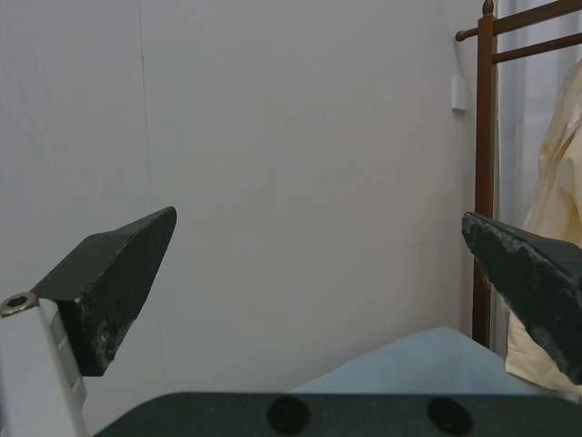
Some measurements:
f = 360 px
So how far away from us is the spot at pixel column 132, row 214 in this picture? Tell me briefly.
Looks like 19 inches.
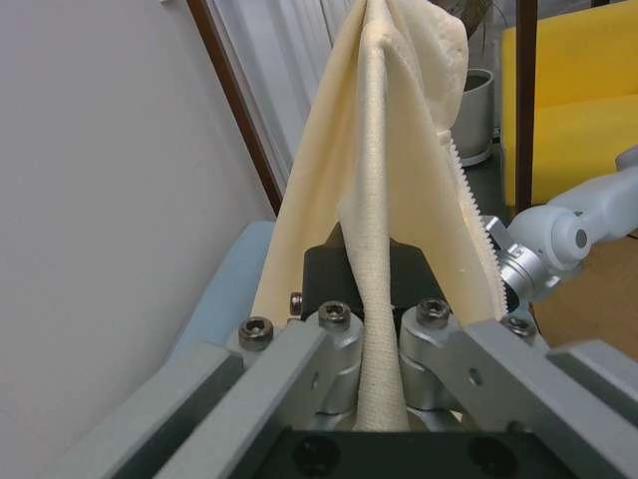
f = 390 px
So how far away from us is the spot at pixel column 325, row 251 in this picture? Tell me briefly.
Looks like 7 inches.
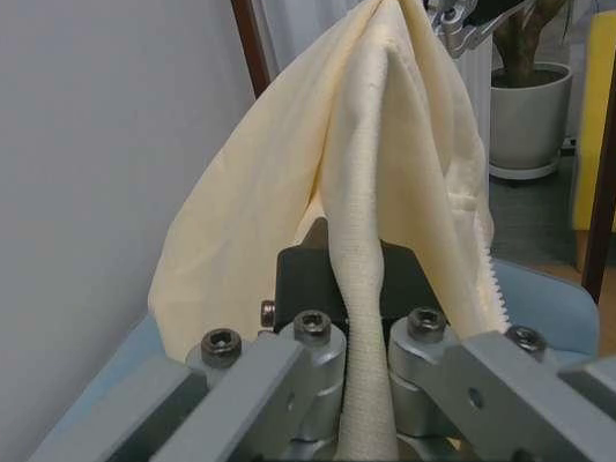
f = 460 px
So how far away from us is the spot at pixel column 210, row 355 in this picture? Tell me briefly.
Looks like 5 inches.
